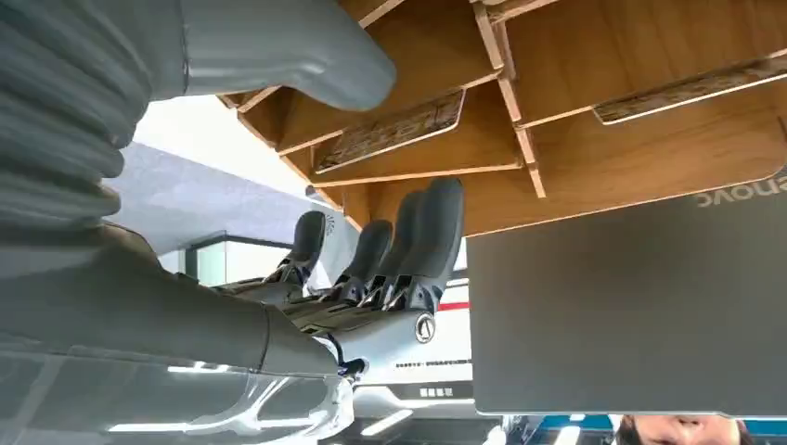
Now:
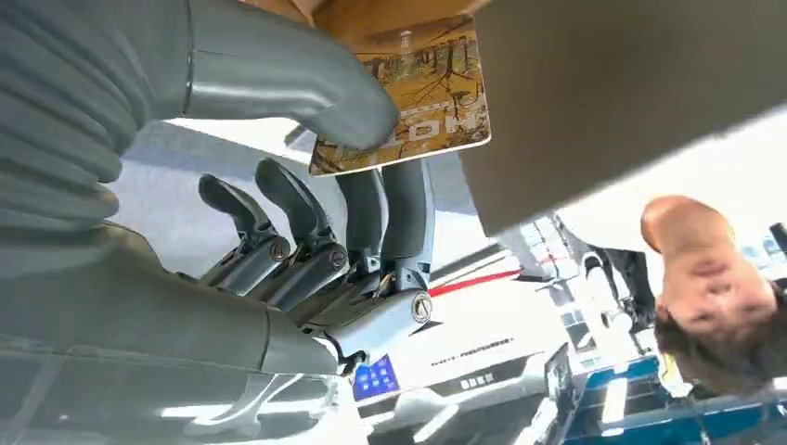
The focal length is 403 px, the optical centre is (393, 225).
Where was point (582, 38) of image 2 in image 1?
[619, 240]
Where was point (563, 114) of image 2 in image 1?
[581, 315]
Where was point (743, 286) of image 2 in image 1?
[714, 426]
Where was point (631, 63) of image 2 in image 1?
[659, 292]
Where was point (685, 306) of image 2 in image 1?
[651, 426]
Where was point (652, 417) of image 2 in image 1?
out of view
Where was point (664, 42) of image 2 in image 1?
[696, 285]
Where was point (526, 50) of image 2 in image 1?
[563, 227]
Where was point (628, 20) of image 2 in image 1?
[668, 244]
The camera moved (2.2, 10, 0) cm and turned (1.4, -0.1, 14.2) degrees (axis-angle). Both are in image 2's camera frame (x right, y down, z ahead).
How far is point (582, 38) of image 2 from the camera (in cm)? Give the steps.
Match in image 1: (619, 240)
Lens distortion: small
With the camera's turn undone = (619, 240) rotated by (-1.4, 0.1, -14.2) degrees = (618, 194)
Parallax in y = 194 - 38 = 156 px
Pixels from centre = 194 - 225 = -31 px
Depth = (focal length * move down - pixels from centre * move ahead) / parallax = (403 * 10 - (-31) * 0) / 156 = (4030 - 0) / 156 = 4030 / 156 = 25.8 cm
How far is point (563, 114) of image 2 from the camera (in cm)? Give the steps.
Match in image 1: (581, 315)
Lens distortion: small
With the camera's turn undone = (581, 315) rotated by (-1.4, 0.1, -14.2) degrees = (600, 276)
Parallax in y = 276 - 114 = 162 px
Pixels from centre = 276 - 225 = 51 px
Depth = (focal length * move down - pixels from centre * move ahead) / parallax = (403 * 10 - 51 * 0) / 162 = (4030 - 0) / 162 = 4030 / 162 = 24.9 cm
